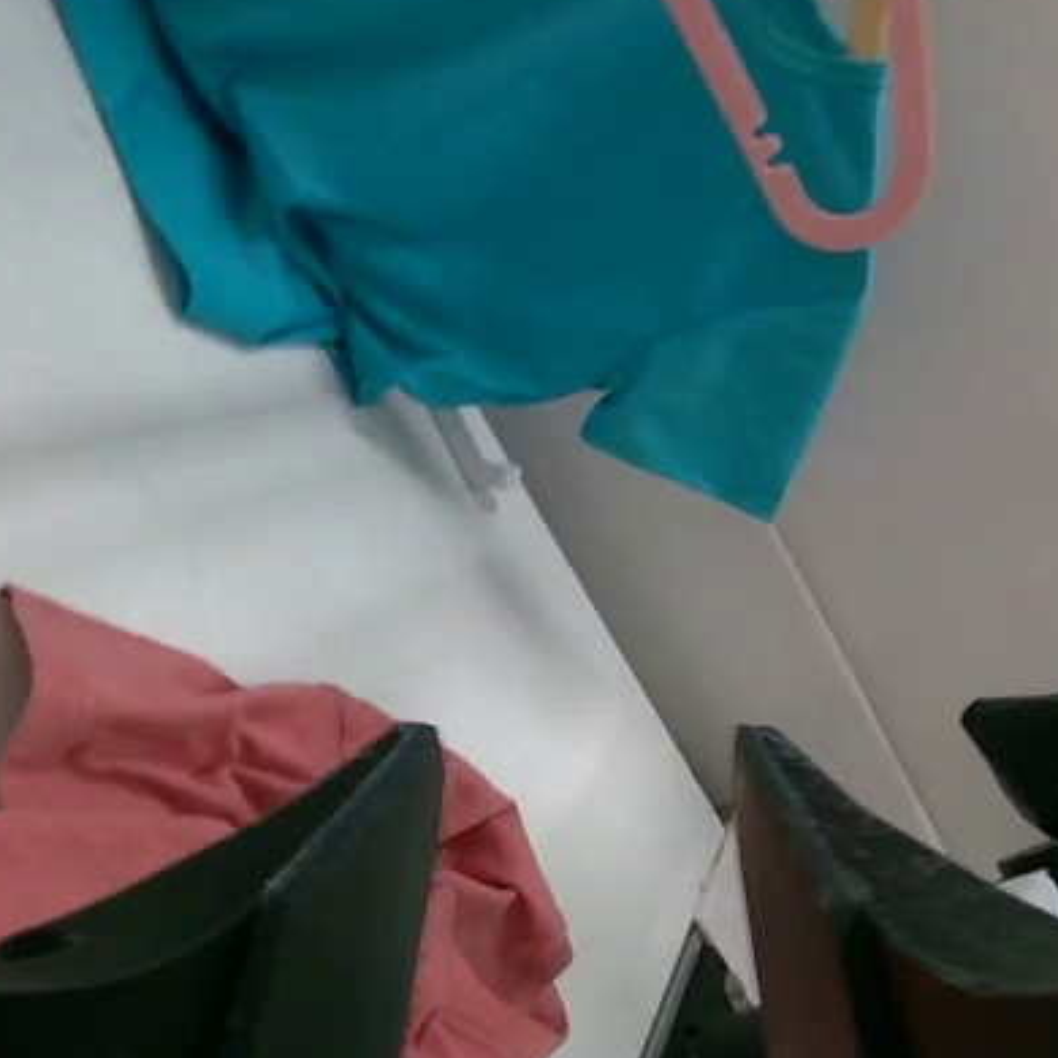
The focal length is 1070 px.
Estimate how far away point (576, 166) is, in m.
0.612
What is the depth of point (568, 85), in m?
0.596
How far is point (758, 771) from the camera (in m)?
0.124
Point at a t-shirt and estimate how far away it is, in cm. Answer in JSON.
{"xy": [462, 174], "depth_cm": 61.9}
